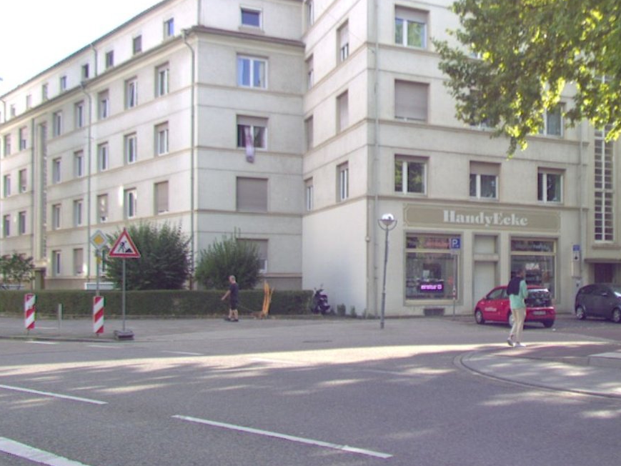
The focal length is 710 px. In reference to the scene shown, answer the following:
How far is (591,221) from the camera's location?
32.0 metres

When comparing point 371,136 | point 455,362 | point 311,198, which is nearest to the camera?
point 455,362

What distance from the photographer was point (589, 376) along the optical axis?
11.1 meters

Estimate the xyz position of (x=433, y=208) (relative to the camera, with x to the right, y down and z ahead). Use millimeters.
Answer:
(5142, -1010, 29453)

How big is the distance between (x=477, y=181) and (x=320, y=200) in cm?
778

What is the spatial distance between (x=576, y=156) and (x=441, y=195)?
290 inches

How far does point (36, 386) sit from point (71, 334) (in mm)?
13272

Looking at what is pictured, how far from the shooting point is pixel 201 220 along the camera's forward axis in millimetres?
35688

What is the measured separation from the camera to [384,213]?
2876 cm

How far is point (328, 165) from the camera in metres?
33.3

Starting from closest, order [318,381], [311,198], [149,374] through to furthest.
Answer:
[318,381], [149,374], [311,198]

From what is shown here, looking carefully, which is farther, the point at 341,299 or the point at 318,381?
the point at 341,299

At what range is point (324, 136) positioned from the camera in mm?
34060

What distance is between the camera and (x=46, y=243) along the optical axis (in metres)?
51.6

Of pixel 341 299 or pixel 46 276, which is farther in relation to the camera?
pixel 46 276

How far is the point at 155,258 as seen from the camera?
31.6 metres

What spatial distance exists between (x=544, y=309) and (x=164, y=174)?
2207cm

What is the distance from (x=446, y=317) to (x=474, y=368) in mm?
17464

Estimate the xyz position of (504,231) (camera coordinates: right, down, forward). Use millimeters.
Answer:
(8451, -69, 30362)

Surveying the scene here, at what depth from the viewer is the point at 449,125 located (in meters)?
29.9

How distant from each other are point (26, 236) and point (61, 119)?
997 cm

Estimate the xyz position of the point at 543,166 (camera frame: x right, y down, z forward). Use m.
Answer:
(10.55, -2.95, 31.28)

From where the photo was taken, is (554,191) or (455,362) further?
(554,191)
